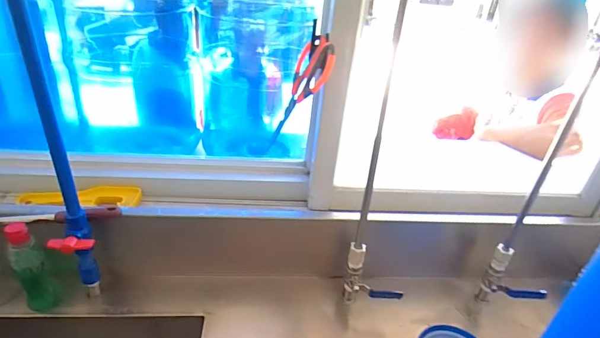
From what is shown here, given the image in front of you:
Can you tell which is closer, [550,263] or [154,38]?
[550,263]

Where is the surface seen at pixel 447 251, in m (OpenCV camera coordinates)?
(0.341, 0.191, 0.892)

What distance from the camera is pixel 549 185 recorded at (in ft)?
3.225

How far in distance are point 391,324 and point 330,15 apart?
566 mm

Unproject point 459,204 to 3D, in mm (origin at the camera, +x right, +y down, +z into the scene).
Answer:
(304, 67, 734)

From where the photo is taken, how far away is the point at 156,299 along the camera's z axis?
754mm

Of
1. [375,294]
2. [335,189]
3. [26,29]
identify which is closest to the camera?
[26,29]

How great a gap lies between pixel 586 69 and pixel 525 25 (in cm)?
33.8

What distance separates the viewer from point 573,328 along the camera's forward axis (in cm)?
41.2

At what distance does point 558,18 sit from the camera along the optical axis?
4.140ft

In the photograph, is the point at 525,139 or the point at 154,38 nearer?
the point at 525,139

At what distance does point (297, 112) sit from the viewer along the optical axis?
0.968 m

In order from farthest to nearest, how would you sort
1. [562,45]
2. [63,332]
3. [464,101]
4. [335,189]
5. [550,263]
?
[464,101]
[562,45]
[63,332]
[550,263]
[335,189]

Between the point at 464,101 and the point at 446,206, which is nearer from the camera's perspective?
the point at 446,206

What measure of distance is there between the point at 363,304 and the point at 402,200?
21.6 cm

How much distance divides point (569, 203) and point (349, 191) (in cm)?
48.4

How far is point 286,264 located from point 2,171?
1.924 feet

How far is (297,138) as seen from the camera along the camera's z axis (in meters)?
0.961

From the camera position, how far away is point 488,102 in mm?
1512

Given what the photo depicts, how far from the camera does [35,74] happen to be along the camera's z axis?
0.486 metres

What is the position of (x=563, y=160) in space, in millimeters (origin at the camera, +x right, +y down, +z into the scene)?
(687, -21, 1005)

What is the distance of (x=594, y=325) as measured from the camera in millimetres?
390

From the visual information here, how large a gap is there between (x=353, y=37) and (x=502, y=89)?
1.122 meters
